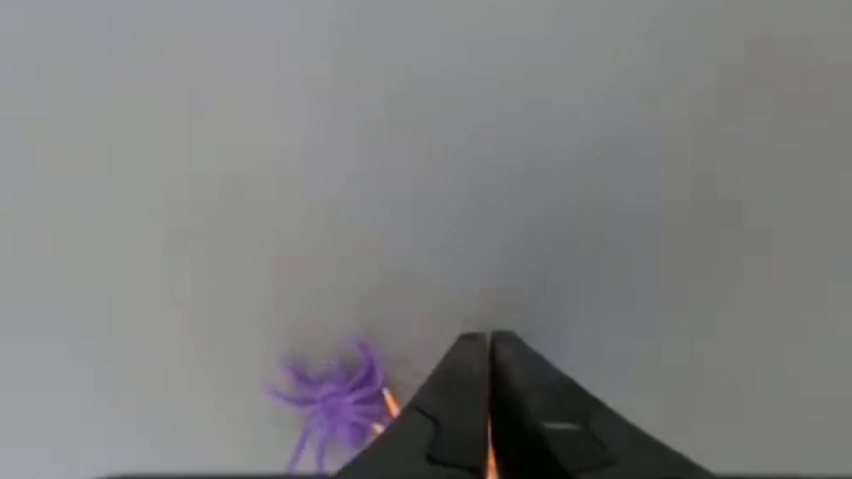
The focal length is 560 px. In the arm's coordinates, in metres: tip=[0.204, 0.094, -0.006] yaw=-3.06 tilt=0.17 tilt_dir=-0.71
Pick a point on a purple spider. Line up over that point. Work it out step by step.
Purple spider: at (333, 400)
Spot straight below the gripper: (494, 347)
Offset right in the picture ~ -0.033 m
Offset up in the picture ~ -0.013 m
Picture right, in the arm's axes = (cos(yaw), sin(yaw)) = (cos(-3.06), sin(-3.06)) = (-0.997, -0.082)
Picture up, in the arm's axes = (-sin(yaw), cos(yaw)) = (0.082, -0.997)
Move = offset right * picture right + offset up * picture up = -0.033 * (-0.997, -0.082) + (-0.013) * (0.082, -0.997) = (0.032, 0.016) m
Target = tip + move = (0.204, 0.094) + (0.032, 0.016) = (0.236, 0.110) m
Length of the move = sqrt(0.032**2 + 0.016**2) = 0.036 m
Lined up already (within 0.02 m)? 0.036 >= 0.02, so no
